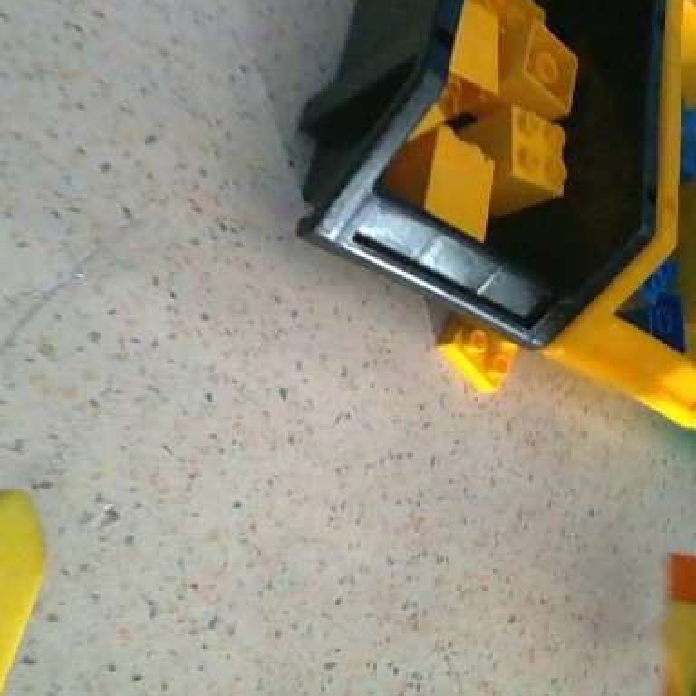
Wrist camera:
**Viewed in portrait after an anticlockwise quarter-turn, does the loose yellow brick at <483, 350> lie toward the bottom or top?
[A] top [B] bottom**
A

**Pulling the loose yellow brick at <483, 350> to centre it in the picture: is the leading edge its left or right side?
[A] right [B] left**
B

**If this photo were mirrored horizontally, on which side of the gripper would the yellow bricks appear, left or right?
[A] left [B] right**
A

